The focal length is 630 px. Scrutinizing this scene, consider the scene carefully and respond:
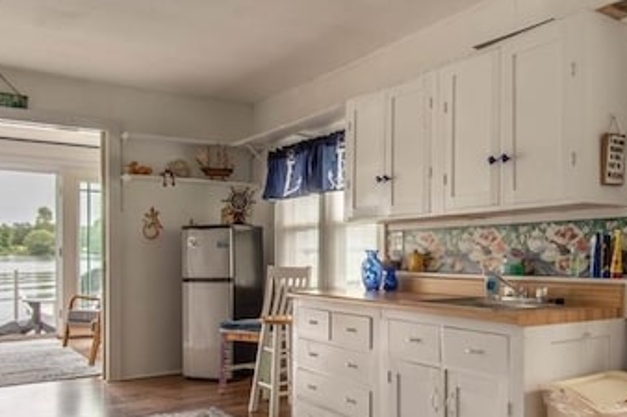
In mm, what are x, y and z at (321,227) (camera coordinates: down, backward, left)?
(160, -5282, -85)

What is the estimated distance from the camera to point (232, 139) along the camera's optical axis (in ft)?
20.9

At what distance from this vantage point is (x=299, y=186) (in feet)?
17.5

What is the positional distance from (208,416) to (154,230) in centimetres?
223

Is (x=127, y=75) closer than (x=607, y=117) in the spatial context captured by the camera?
No

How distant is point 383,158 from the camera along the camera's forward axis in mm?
3768

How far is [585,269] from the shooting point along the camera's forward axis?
8.96 feet

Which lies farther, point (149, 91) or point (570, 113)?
point (149, 91)

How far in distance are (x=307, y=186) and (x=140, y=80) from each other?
1.73m

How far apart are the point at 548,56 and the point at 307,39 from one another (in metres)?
2.06

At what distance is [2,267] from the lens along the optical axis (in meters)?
8.44

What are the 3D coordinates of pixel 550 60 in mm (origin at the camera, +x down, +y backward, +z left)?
(-644, -2655, -1024)

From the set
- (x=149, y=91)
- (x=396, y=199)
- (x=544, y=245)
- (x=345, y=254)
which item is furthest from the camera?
(x=149, y=91)

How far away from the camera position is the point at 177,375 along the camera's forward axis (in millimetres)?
5788

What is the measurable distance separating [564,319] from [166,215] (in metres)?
4.39

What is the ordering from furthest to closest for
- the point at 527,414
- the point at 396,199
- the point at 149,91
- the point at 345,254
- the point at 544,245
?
1. the point at 149,91
2. the point at 345,254
3. the point at 396,199
4. the point at 544,245
5. the point at 527,414

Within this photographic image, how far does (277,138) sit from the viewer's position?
582cm

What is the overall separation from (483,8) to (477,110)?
0.83 m

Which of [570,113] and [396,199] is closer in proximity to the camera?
[570,113]

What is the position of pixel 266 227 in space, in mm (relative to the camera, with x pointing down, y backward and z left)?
(188, -6169, 425)

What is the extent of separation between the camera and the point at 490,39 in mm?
3466

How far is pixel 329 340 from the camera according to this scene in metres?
3.48

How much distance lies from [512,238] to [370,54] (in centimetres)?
194
